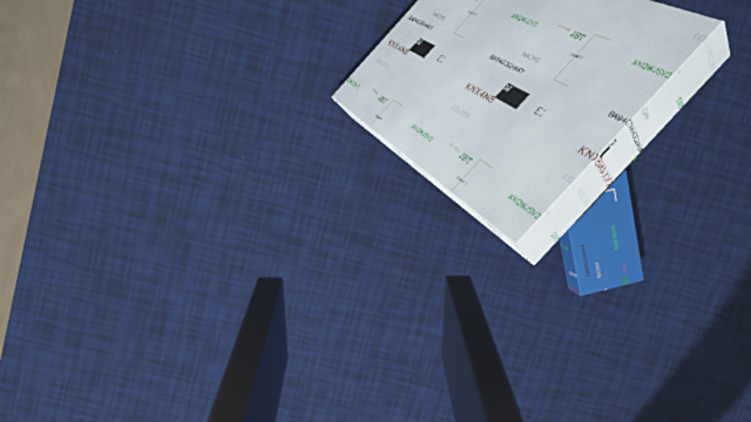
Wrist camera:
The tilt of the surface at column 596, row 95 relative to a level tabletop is 54 deg.
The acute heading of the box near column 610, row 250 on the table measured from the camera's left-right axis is 77 deg.
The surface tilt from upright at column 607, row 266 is 90 deg.
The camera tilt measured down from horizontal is 81 deg.
